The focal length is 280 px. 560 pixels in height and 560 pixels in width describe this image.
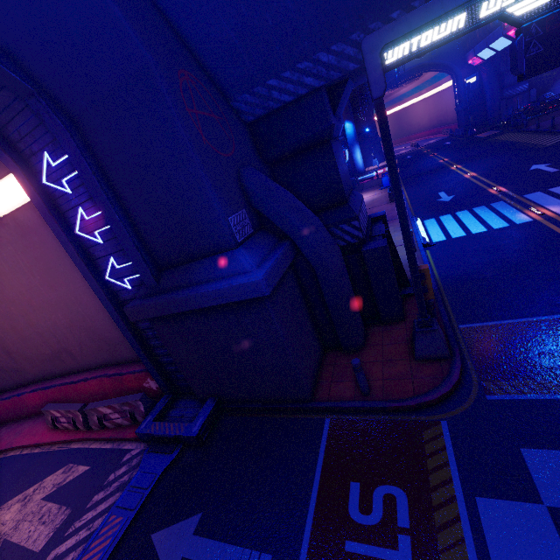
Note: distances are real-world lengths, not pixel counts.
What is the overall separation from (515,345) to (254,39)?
9527 millimetres

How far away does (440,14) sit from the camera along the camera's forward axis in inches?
182

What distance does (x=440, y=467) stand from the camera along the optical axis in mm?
5266

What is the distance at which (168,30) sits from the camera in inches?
225

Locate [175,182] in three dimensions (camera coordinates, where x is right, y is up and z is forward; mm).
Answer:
(-2308, 2153, 6180)

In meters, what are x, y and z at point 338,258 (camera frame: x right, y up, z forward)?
(1.60, 0.59, 7.72)

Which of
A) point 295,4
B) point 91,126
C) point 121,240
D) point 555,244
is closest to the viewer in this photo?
point 295,4

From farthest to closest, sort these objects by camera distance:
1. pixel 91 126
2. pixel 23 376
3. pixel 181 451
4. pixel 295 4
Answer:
pixel 23 376
pixel 181 451
pixel 91 126
pixel 295 4

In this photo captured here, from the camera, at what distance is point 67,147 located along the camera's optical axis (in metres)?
6.26

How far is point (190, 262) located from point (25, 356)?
416 inches

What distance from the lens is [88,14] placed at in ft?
15.5

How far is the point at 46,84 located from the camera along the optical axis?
570 cm

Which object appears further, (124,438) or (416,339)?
(124,438)

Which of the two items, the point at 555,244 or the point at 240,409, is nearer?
the point at 240,409

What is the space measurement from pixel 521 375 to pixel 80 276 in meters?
12.7

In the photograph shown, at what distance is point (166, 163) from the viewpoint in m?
6.03

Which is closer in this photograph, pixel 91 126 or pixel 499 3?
pixel 499 3

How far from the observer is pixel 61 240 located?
25.4ft

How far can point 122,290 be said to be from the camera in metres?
8.31

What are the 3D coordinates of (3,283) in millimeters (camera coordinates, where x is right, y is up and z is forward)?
(-10254, -146, 10367)

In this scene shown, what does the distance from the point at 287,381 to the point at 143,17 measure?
27.2ft

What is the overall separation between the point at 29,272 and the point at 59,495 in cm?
720

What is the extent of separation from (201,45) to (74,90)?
285cm
